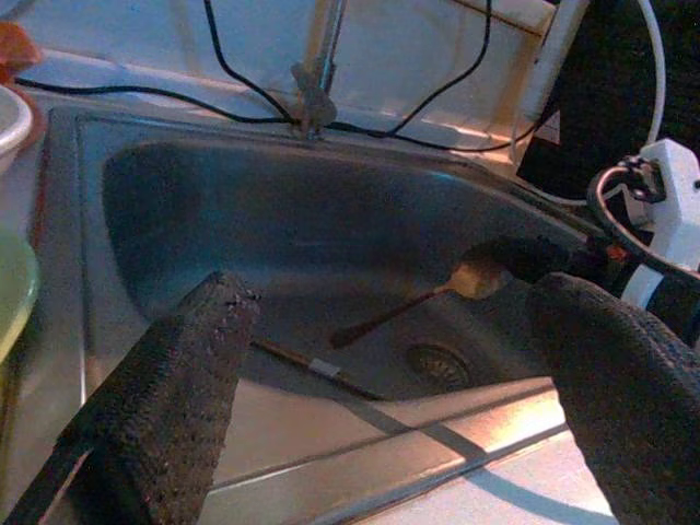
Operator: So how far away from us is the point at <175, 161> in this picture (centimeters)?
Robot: 39.5 cm
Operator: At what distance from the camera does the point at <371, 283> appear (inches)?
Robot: 23.0 in
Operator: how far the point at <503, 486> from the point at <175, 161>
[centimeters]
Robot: 35.6 cm
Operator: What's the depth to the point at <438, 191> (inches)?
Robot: 22.7 in
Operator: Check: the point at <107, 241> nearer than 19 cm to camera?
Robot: no
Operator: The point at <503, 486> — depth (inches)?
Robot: 7.1 in
